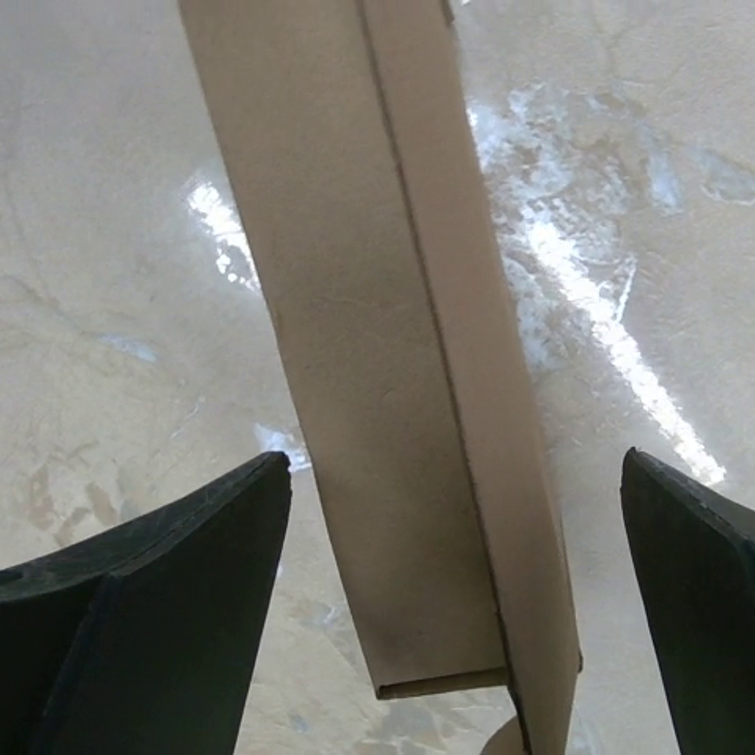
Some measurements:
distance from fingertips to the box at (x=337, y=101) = 8.3 cm
